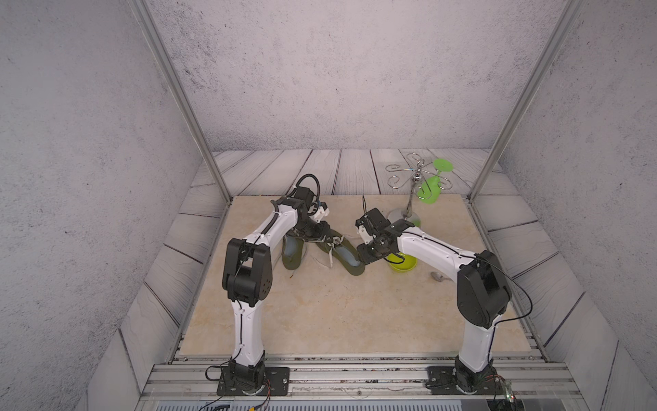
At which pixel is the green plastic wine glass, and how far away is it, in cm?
(432, 193), 102.0 cm
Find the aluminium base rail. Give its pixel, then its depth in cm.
(340, 378), 75.9 cm
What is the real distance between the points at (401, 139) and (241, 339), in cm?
89.1
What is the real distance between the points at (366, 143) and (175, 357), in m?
1.007
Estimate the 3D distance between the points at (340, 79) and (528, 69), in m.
0.616
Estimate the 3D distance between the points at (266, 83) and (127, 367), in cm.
92.6
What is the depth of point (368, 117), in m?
0.980
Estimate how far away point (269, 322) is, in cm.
86.9
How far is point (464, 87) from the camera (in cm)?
89.2
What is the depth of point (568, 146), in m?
0.759
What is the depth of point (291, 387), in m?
0.745
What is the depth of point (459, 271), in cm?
51.1
